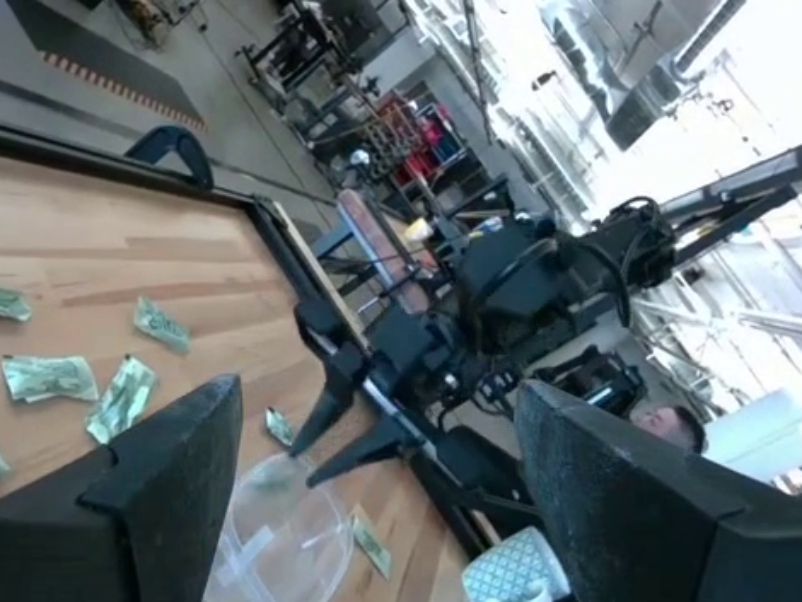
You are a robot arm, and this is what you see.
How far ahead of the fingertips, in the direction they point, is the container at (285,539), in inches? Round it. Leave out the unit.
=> 9
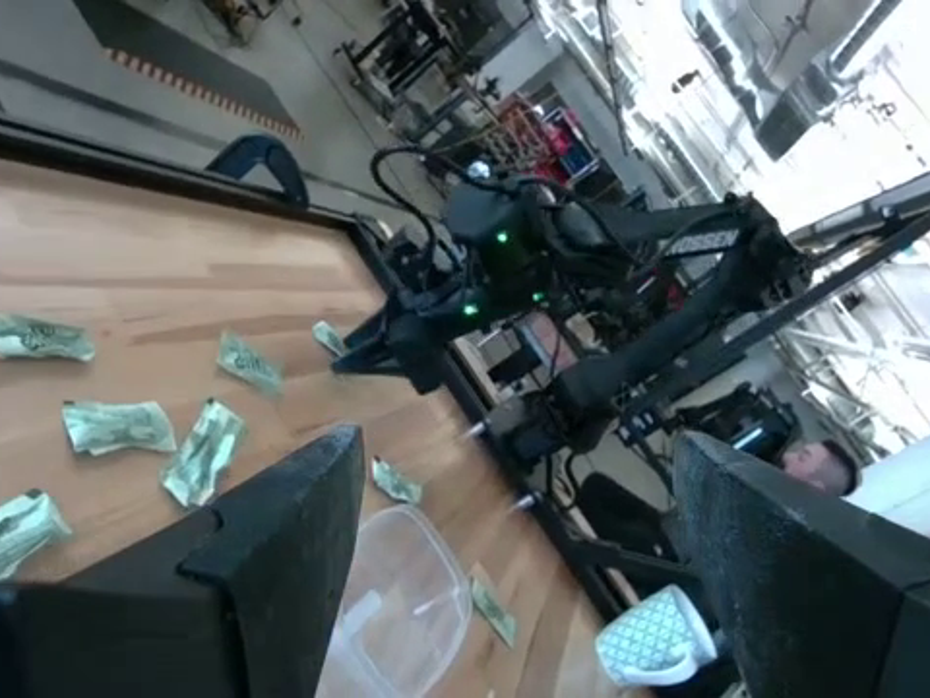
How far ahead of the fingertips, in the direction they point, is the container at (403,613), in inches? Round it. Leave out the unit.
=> 10
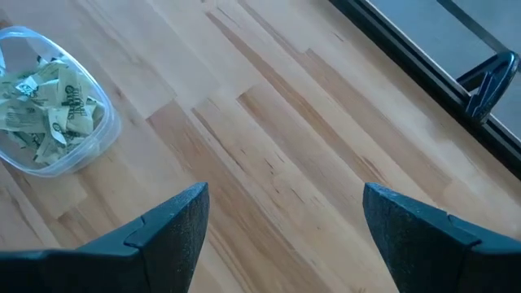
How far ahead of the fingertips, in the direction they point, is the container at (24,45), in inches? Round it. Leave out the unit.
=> 9
